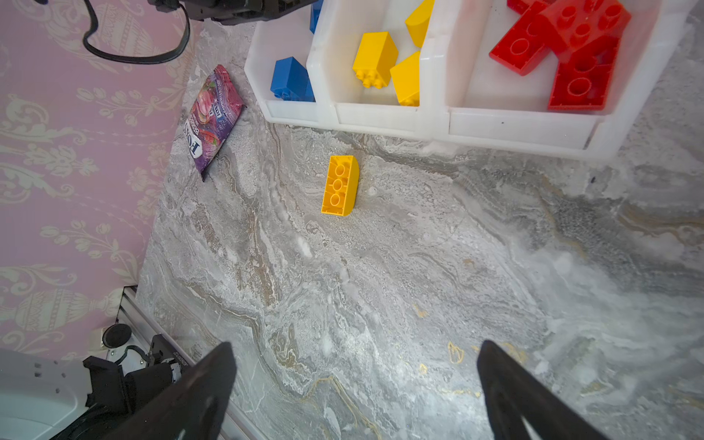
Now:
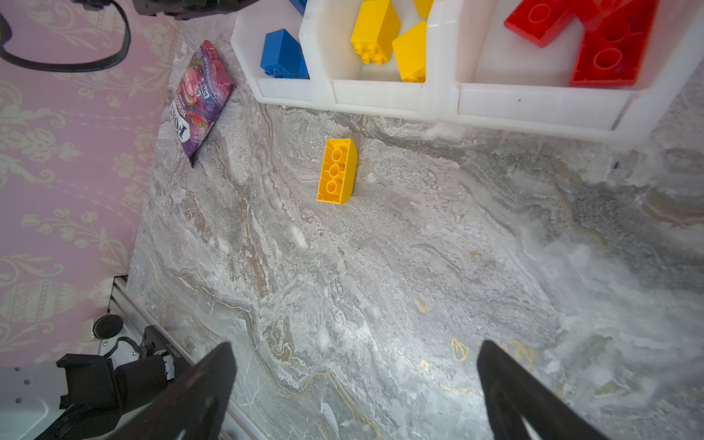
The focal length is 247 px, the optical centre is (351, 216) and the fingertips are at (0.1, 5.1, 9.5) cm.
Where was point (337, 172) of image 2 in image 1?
[341, 186]
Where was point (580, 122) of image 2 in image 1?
[557, 142]
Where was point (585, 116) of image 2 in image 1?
[560, 137]
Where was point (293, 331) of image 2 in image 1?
[297, 338]
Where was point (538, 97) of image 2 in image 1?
[519, 120]
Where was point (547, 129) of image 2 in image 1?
[528, 148]
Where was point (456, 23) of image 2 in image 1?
[444, 58]
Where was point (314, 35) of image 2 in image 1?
[320, 64]
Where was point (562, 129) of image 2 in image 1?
[541, 148]
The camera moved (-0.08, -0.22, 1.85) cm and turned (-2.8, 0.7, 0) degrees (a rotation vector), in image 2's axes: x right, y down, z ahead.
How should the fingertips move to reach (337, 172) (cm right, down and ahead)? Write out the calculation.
Match in image 1: (341, 186)
Lens distortion: small
Corrected for the turn = (341, 186) rotated by (2.8, -0.7, 0) degrees = (338, 174)
Parallax in y = 174 - 172 = 2 px, too small to triangulate
Depth by eye ≈ 26.7 cm
Right of the camera ≈ -1.5 cm
Down from the camera ≈ -4.3 cm
From the fingertips = (right, down, depth) - fingertips = (-1.5, -4.3, 26.7) - (0.1, 5.1, 9.5) = (-1.6, -9.4, 17.2) cm
If I closed now, would that point be between the fingertips? no
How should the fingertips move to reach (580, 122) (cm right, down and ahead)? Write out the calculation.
Match in image 1: (557, 142)
Lens distortion: small
Corrected for the turn = (557, 142) rotated by (2.8, -0.7, 0) degrees = (555, 129)
Parallax in x = 555 - 580 = -25 px
Pixels from centre = 555 - 351 = 204 px
Depth = (focal length × move right - pixels from centre × move ahead) / parallax = (247 × (-0.08) - 204 × 1.85) / (-25) = (-19.76 - 377.4) / (-25) = -397.16 / (-25) = 15.9 cm
Right of the camera ≈ 14.8 cm
Down from the camera ≈ -5.6 cm
From the fingertips = (right, down, depth) - fingertips = (14.8, -5.6, 15.9) - (0.1, 5.1, 9.5) = (14.7, -10.7, 6.4) cm
If I closed now, would that point be between the fingertips? no
